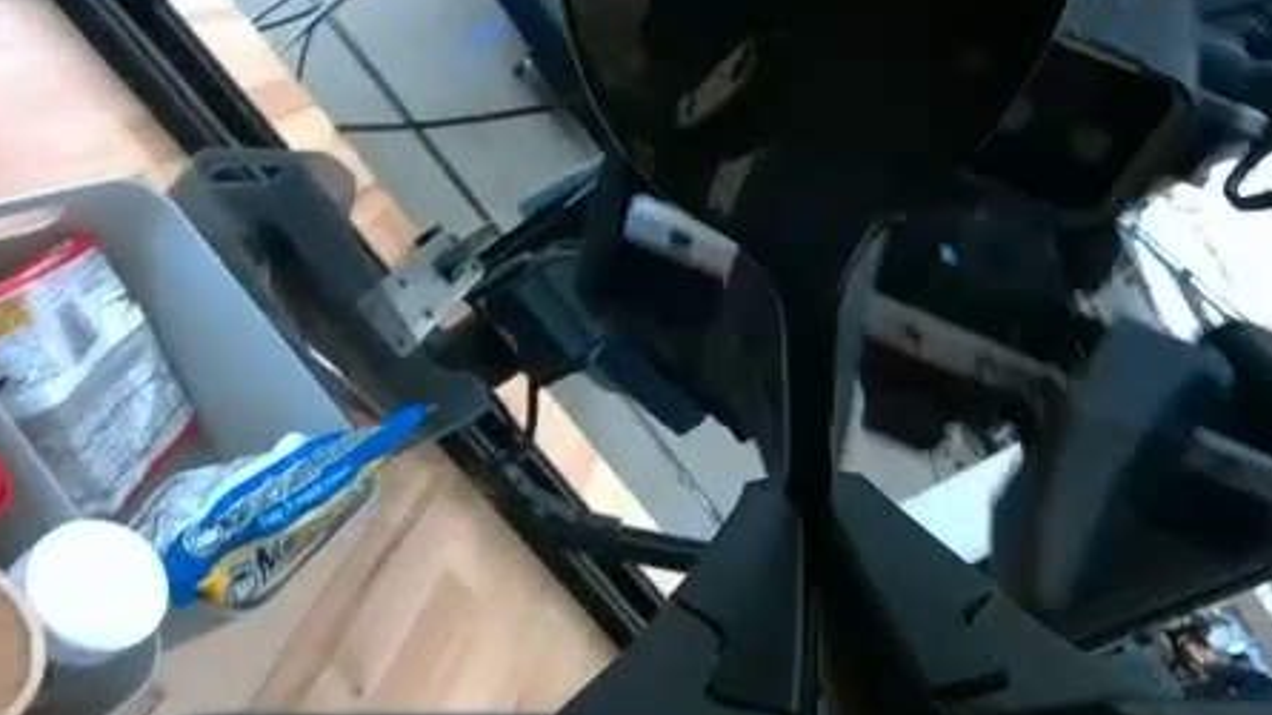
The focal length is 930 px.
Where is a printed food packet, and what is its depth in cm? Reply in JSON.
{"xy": [50, 330], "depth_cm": 37.1}
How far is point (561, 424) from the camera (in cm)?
82.9
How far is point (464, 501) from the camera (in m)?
0.659
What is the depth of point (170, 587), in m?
0.333
